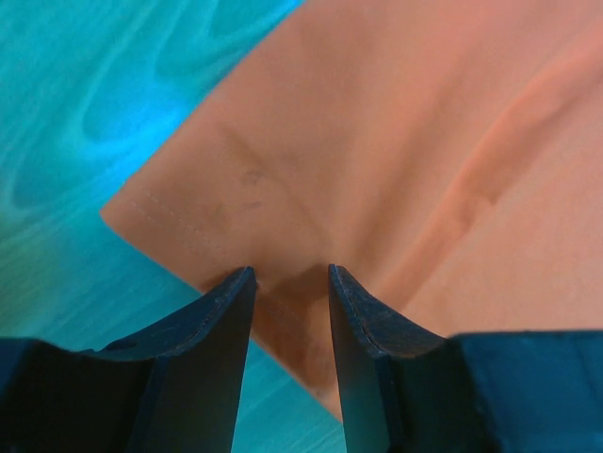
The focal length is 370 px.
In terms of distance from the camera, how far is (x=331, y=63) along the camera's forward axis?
0.135 metres

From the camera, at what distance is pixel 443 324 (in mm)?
176

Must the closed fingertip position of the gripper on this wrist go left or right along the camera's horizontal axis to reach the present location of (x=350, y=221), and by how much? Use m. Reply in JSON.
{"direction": "right", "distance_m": 0.025}

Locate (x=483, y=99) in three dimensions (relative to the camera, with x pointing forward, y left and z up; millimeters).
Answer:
(149, -73, 54)

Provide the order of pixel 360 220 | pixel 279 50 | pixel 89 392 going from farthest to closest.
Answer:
pixel 360 220, pixel 279 50, pixel 89 392

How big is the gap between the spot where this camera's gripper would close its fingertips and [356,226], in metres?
0.034

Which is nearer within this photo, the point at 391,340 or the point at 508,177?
the point at 391,340

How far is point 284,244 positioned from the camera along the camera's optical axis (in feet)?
0.497

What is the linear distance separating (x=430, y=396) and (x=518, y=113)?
0.497ft

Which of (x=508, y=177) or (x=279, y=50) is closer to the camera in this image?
(x=279, y=50)

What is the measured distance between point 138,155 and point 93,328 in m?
0.074

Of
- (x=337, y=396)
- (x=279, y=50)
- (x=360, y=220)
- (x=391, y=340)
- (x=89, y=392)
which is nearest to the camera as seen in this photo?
(x=89, y=392)

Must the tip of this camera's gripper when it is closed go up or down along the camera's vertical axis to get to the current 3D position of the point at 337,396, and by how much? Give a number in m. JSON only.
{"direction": "down", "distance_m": 0.064}

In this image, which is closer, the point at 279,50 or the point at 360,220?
the point at 279,50

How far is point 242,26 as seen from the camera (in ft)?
0.417

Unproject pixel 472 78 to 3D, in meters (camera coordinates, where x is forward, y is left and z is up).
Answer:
(0.145, -0.067, 0.061)

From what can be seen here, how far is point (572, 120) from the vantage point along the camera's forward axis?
158 millimetres

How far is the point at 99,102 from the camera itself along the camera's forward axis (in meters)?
0.126

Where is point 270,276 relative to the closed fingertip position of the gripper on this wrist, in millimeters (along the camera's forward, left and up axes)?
(6, 8, -3)

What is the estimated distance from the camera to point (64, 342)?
14.9 centimetres

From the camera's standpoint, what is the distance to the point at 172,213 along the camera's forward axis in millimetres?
141

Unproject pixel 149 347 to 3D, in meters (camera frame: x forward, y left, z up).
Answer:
(0.069, 0.029, -0.022)

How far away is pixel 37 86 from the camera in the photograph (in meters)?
0.122

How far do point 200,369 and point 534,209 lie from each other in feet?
0.532

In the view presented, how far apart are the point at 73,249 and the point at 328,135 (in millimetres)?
107

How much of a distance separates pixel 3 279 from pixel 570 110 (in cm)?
24.0

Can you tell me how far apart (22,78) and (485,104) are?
17.0cm
